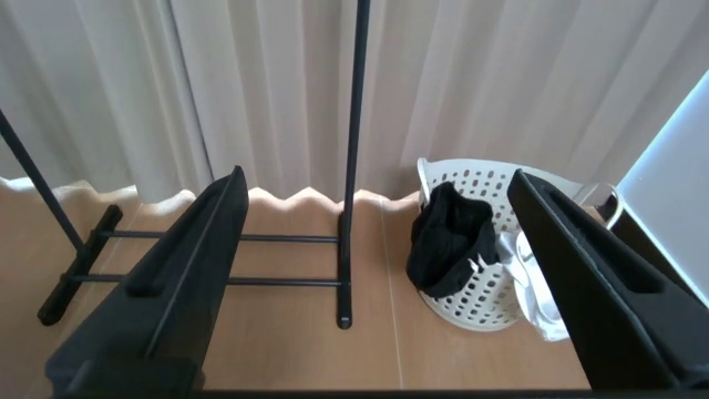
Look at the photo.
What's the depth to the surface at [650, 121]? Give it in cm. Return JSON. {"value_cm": 110.6}
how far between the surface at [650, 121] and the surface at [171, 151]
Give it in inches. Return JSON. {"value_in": 59.3}
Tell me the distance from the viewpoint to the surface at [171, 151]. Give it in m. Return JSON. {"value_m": 1.138}
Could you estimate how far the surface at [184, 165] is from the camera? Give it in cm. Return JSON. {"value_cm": 116.9}
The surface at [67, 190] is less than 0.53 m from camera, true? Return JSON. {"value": false}
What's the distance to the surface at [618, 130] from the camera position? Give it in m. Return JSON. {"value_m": 1.134}
